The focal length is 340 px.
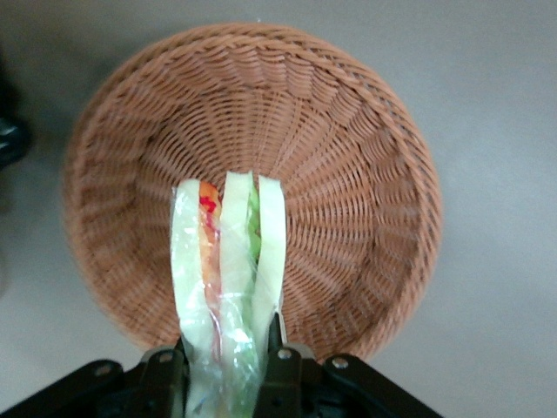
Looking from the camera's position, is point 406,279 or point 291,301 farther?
point 291,301

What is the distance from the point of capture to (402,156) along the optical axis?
23.1 centimetres

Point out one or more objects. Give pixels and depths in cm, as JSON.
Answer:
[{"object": "round reddish-brown wicker basket", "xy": [347, 174], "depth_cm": 27.6}, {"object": "wrapped sandwich", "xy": [229, 261], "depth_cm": 13.6}]

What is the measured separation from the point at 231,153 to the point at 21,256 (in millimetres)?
258

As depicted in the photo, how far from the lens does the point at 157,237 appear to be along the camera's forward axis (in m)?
0.312

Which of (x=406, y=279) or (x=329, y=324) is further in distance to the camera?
(x=329, y=324)

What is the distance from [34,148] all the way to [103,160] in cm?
10.1

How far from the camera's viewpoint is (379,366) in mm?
346

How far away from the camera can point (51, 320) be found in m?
0.372

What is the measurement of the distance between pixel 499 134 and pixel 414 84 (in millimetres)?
80

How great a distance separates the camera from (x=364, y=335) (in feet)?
0.920

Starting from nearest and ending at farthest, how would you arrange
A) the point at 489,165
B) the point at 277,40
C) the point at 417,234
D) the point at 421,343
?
1. the point at 277,40
2. the point at 417,234
3. the point at 489,165
4. the point at 421,343

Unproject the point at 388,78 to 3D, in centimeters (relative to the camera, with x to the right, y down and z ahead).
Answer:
(8.5, -10.7, 26.6)

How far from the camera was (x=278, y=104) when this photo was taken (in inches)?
10.44

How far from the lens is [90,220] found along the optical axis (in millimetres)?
281

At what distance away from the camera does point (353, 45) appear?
0.859 ft

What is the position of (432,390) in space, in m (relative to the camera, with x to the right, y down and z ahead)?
(0.158, 0.184, 0.348)

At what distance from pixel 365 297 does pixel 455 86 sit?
186 millimetres
